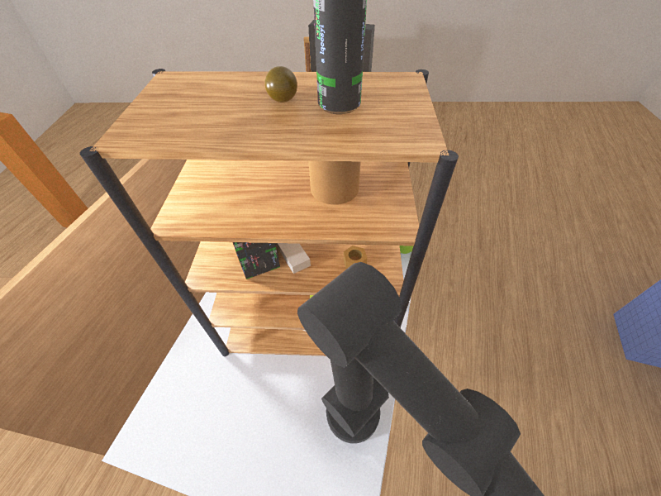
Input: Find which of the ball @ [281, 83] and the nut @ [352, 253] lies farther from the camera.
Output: the nut
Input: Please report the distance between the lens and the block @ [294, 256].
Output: about 58.0 cm
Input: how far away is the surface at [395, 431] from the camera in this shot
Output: about 145.8 cm
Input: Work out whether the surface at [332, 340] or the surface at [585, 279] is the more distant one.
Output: the surface at [585, 279]
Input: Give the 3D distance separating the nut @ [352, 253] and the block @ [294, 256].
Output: about 10.5 cm
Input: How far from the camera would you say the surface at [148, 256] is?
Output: about 97.1 cm
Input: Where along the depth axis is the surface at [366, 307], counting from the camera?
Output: about 35.5 cm
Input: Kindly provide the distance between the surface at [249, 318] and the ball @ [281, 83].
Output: about 46.3 cm
